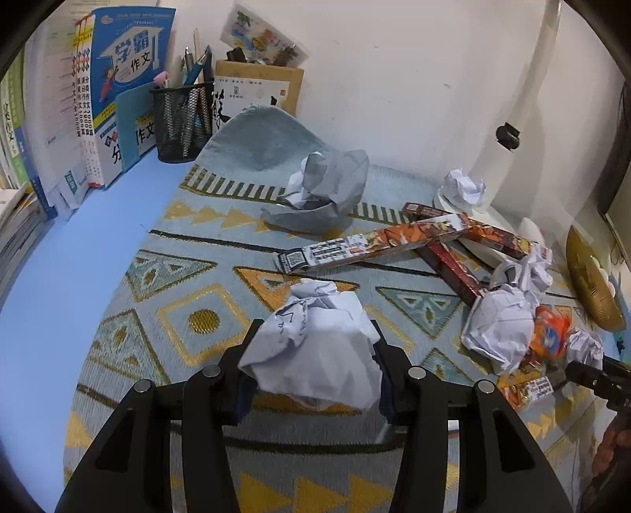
Pixel x=465, y=381 — depth? Tell me briefly.
Approximately 13 centimeters.

Is pixel x=363, y=94 in front of pixel x=399, y=377, as seen from the camera? Yes or no?
no

Judging by depth only, is pixel x=208, y=214 nearer to the viewer than pixel x=297, y=376? Yes or no?
no

distance from camera to pixel x=130, y=193? Tell me briefly.
I'd estimate 19 centimeters.

What's the z-distance of pixel x=348, y=391 from the camera? Tell me briefly.
About 7 centimeters from the camera.

Checking: how far is pixel x=130, y=193 from pixel x=465, y=381? Tell me briefly.
34 centimeters

Please compute the straight-line distance between pixel x=363, y=94 and pixel x=208, y=214. Tell me briefly.
Approximately 22 centimeters.

